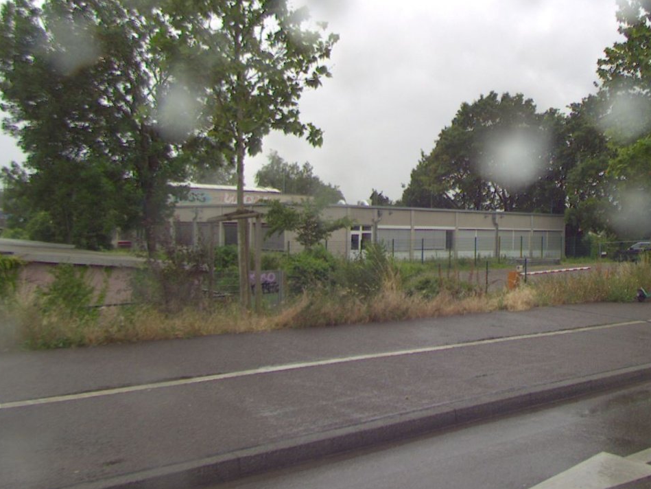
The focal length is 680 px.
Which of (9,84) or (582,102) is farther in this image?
(582,102)

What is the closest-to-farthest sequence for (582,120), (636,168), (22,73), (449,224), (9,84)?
(636,168), (22,73), (9,84), (449,224), (582,120)

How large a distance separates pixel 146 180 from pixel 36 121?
5355 mm

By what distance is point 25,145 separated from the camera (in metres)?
32.3

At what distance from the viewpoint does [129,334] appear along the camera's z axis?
27.4ft

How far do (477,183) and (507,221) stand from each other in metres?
15.7

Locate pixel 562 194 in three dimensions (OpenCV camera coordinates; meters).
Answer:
(23.61, -4.83, 65.39)

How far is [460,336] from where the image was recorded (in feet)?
29.2

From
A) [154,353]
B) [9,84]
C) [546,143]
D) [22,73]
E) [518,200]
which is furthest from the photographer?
[518,200]

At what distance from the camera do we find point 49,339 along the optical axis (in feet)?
26.3

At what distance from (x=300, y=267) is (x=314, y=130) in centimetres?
1365

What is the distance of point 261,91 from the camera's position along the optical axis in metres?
10.7

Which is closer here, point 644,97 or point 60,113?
point 644,97

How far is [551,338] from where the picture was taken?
29.4 ft

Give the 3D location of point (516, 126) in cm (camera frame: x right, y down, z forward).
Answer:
(2101, -1244, 7297)

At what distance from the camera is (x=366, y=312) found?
400 inches

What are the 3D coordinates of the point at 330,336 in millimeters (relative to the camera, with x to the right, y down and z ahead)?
(81, 1131, 8750)

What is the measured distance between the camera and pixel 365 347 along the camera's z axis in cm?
797

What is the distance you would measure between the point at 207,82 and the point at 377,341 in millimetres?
4150

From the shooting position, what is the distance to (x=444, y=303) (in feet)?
36.8

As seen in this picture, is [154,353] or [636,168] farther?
[636,168]

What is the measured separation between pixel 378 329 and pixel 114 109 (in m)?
26.4

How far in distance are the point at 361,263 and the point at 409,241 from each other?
38.0 m
